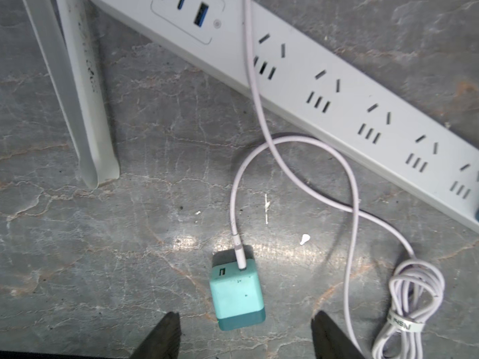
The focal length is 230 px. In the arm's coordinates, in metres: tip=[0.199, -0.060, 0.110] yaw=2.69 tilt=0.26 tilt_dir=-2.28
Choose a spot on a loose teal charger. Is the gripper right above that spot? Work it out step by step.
Loose teal charger: at (237, 295)
Where the gripper would land: (237, 231)
Gap right in the image ≈ 0.000 m
Gap up in the image ≈ -0.047 m
Image right, in the arm's axes = (cos(yaw), sin(yaw)) = (cos(2.69), sin(2.69)) = (-0.900, 0.436)
Image up, in the arm's axes = (-sin(yaw), cos(yaw)) = (-0.436, -0.900)
Move = gap right × image right + gap up × image up = 0.000 × (-0.900, 0.436) + (-0.047) × (-0.436, -0.900) = (0.020, 0.042) m
New position = tip + move = (0.199, -0.060) + (0.020, 0.042) = (0.219, -0.018) m
Distance to move = √(0.020² + 0.042²) = 0.047 m
Lined up (within 0.02 m)? 0.047 ≥ 0.02, so no
